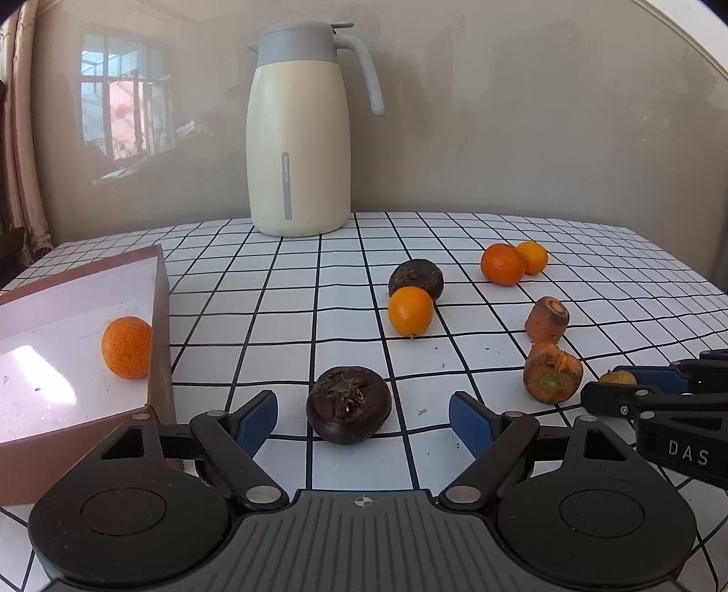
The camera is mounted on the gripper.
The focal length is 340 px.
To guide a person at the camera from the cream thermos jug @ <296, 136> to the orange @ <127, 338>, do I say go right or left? left
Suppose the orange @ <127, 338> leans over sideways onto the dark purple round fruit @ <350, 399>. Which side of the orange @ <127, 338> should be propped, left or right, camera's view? right
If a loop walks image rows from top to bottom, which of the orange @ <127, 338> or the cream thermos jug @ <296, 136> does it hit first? the cream thermos jug
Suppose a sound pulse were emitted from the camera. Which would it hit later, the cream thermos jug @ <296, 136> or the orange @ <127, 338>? the cream thermos jug
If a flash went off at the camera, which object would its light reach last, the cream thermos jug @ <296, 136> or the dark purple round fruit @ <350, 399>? the cream thermos jug
